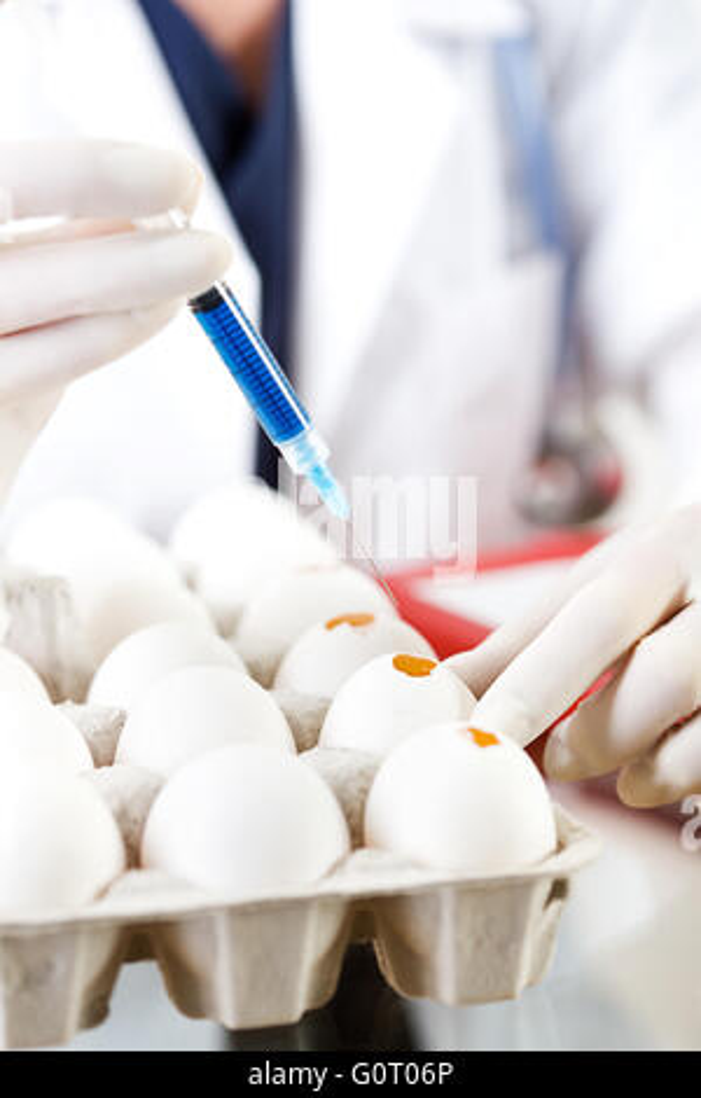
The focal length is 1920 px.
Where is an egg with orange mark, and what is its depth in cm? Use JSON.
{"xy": [461, 802], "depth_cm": 41.7}
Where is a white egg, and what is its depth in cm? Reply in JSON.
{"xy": [246, 823], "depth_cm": 41.1}
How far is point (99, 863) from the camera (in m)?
0.41
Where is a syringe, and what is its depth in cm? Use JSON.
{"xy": [267, 391], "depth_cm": 50.0}
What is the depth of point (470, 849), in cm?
41.2
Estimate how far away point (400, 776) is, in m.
0.43
